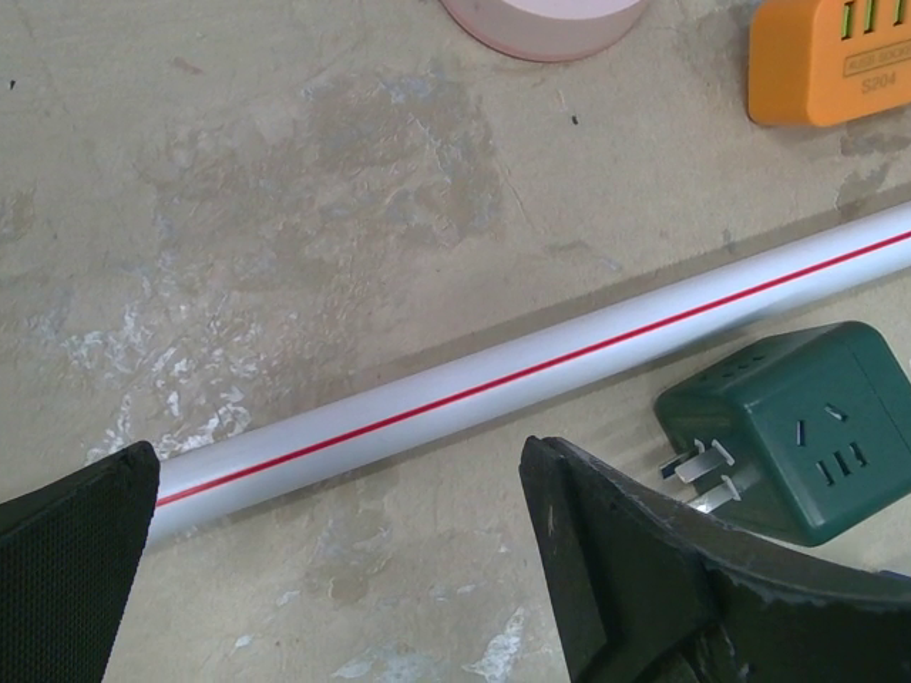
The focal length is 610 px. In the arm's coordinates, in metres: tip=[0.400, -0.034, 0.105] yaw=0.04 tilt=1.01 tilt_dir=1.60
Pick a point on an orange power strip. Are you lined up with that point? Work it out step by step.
Orange power strip: pixel (850, 57)
Where the gripper would land if lowered straight down: (355, 448)
Error right in the image ≈ 0.184 m
Error up in the image ≈ 0.145 m
Image right, in the arm's axes = (cos(yaw), sin(yaw)) = (cos(0.04), sin(0.04)) = (0.999, 0.040)
Image up, in the arm's axes = (-sin(yaw), cos(yaw)) = (-0.040, 0.999)
Move = error right × image right + error up × image up = 0.184 × (0.999, 0.040) + 0.145 × (-0.040, 0.999) = (0.178, 0.152) m
New position = tip + move = (0.400, -0.034) + (0.178, 0.152) = (0.578, 0.118) m
Length of the move = √(0.178² + 0.152²) = 0.234 m
Lined up (within 0.02 m)? 0.234 ≥ 0.02, so no
